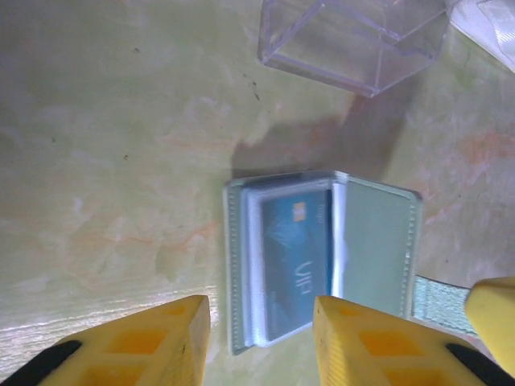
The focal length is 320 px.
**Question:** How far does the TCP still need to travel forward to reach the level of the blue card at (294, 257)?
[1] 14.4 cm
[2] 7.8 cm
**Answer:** 2

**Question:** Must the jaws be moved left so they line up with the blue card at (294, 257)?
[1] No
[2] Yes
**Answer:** 1

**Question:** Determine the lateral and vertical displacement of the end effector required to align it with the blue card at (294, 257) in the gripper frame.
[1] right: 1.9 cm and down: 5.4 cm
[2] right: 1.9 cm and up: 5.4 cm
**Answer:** 1

